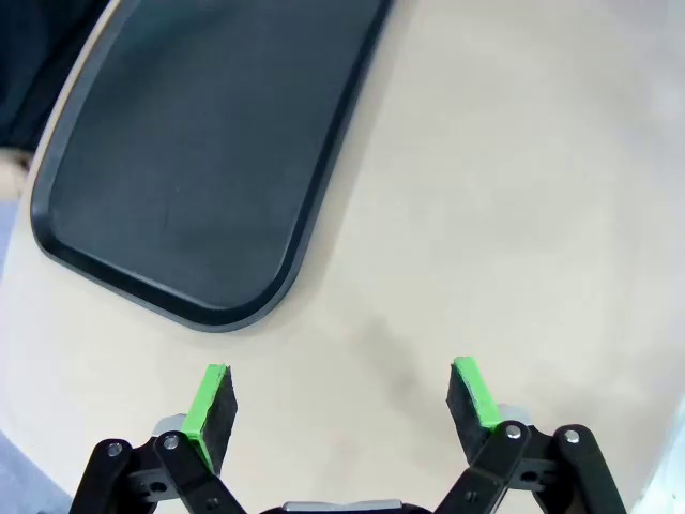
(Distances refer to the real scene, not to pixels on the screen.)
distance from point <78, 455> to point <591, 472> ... 36.7 cm
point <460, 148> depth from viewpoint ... 23.0 cm
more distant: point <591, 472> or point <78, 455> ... point <78, 455>
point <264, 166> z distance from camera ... 24.4 cm
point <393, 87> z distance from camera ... 23.9 cm
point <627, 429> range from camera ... 20.0 cm
